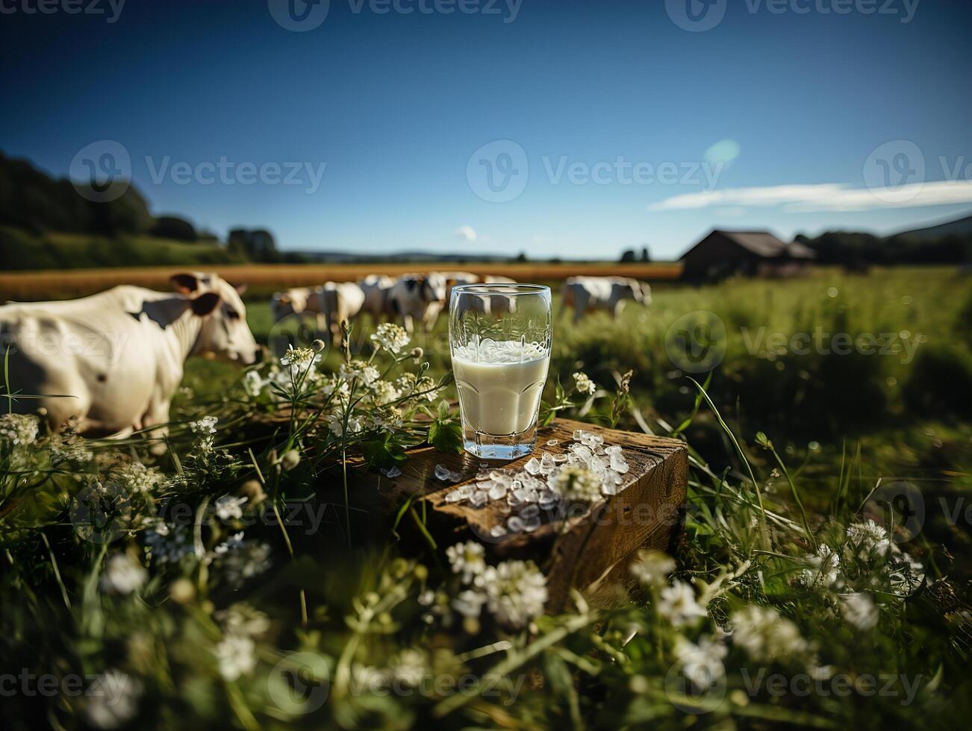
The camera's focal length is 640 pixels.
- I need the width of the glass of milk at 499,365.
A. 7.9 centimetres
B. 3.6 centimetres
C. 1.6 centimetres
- A. 7.9 centimetres
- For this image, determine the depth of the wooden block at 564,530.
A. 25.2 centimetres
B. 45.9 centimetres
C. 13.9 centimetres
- B. 45.9 centimetres
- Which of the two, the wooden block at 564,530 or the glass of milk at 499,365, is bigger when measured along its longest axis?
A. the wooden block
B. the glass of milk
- A. the wooden block
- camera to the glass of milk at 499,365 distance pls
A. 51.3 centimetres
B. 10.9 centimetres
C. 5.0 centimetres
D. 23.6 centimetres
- A. 51.3 centimetres
